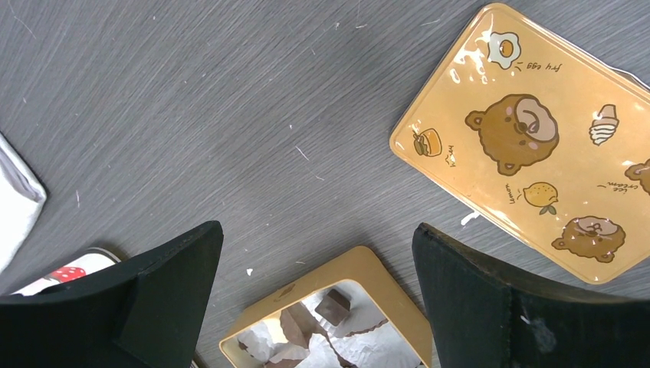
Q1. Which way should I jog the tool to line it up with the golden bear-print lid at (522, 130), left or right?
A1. Right

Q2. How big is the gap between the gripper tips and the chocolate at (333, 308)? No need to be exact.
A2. 0.19 metres

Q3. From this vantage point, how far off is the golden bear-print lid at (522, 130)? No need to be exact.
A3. 0.22 metres

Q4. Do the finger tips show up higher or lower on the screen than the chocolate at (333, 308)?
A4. Higher

